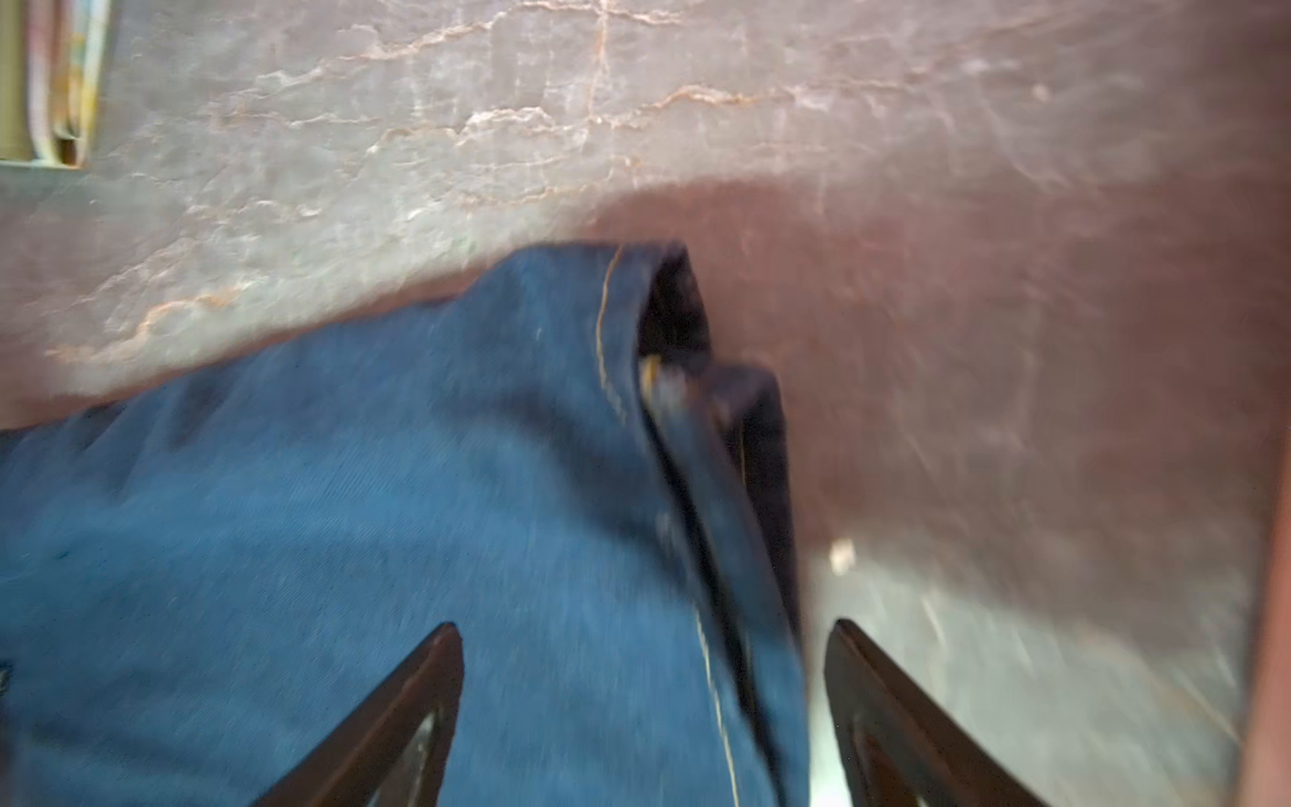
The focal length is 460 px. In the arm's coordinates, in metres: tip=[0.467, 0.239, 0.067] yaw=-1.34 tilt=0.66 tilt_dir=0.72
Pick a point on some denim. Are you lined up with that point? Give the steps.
Denim: at (190, 651)
Where the gripper would land if it went straight down: (690, 577)
Offset right in the picture ≈ -0.197 m
Offset up in the picture ≈ -0.036 m
Picture right, in the arm's axes = (cos(yaw), sin(yaw)) = (cos(-1.34), sin(-1.34)) = (0.229, -0.973)
Picture up, in the arm's axes = (-sin(yaw), cos(yaw)) = (0.973, 0.229)
Move = offset right * picture right + offset up * picture up = -0.197 * (0.229, -0.973) + (-0.036) * (0.973, 0.229) = (-0.080, 0.183) m
New position = tip + move = (0.467, 0.239) + (-0.080, 0.183) = (0.387, 0.422) m
Length of the move = sqrt((-0.080)^2 + 0.183^2) = 0.200 m
Lined up (within 0.02 m)? 0.200 >= 0.02, so no
